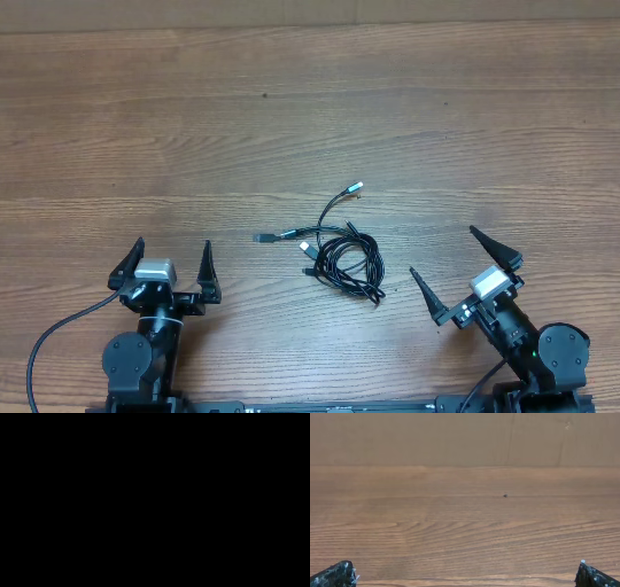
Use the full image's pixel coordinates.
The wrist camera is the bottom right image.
Which of these two is further from the camera: the point at (386,569), the brown cardboard wall at (469,417)?
Answer: The brown cardboard wall at (469,417)
Which of these two is further from the camera: the point at (371,493), the point at (590,435)?
Answer: The point at (590,435)
Which of these two is further from the camera: the point at (430,571), the point at (592,544)?
Answer: The point at (592,544)
The point at (412,582) is how far from the camera?
Answer: 11.5 in
How far is the point at (394,553) from where the picture was taken?
Answer: 13.1 in
